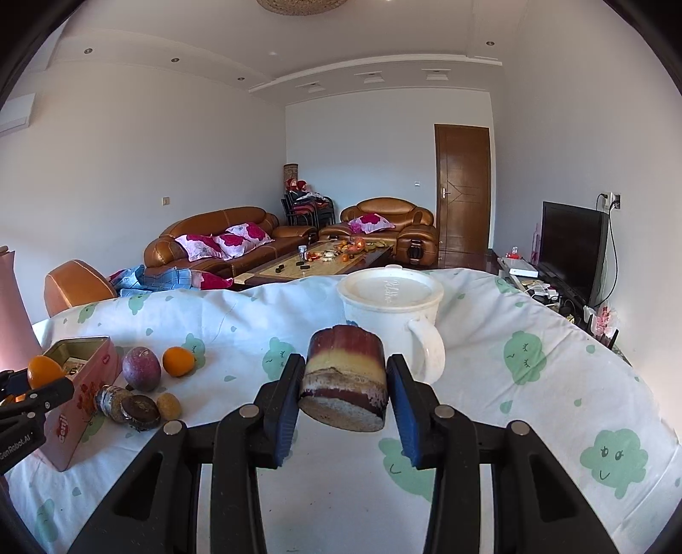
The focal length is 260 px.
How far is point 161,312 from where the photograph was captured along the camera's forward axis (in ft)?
1.026

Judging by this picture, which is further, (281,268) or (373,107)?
(373,107)

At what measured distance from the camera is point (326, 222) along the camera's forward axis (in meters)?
4.068

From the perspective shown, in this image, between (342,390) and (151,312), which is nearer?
(342,390)

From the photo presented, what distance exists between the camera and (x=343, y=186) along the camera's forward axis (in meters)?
4.149

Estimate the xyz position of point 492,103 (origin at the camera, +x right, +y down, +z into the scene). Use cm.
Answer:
(231.7, -296.6, 277.0)

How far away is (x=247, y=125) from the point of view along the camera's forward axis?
3224mm

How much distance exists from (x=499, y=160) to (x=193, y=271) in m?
4.062

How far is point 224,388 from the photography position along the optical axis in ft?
0.804

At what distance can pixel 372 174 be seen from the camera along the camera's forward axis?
393.7cm

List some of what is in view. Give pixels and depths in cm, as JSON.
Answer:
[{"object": "white mug", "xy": [394, 309], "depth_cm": 20.3}]

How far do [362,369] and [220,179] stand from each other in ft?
12.054

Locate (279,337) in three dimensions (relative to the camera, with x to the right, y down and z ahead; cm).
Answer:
(-8.0, 5.4, 31.3)

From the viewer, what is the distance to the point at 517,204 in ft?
8.315

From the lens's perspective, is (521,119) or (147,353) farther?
(521,119)

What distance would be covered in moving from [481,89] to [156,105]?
14.911 ft

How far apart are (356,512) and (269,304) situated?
261mm

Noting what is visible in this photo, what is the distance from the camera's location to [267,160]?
3.795 metres
